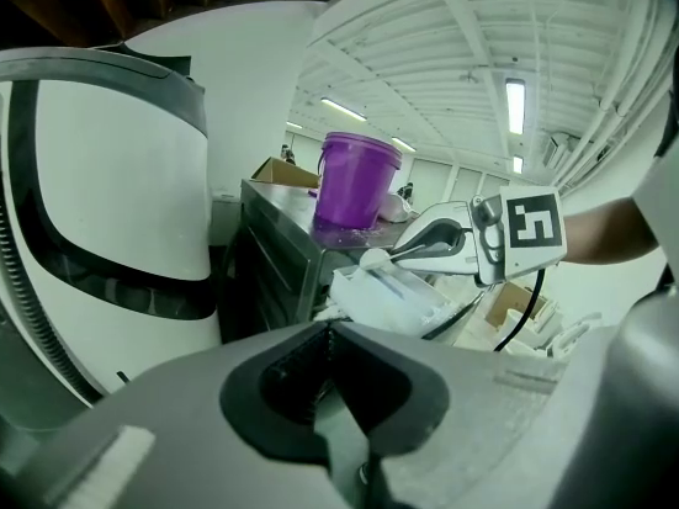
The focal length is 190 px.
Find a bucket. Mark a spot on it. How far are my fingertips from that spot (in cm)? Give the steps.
Where the fingertips would meet: at (338, 315), depth ≈ 11.0 cm
Bucket: at (361, 165), depth ≈ 31.2 cm
Forward = object depth − fingertip depth = 31.2 − 11.0 = 20.2 cm
Right of the fingertips ≈ 5.5 cm
Down from the fingertips ≈ -16.5 cm
Distance = √(forward² + right² + down²) = √(20.2² + 5.5² + (-16.5)²) = 26.7 cm
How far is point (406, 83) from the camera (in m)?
2.252
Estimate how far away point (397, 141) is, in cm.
495.0
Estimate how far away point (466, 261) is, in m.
0.178
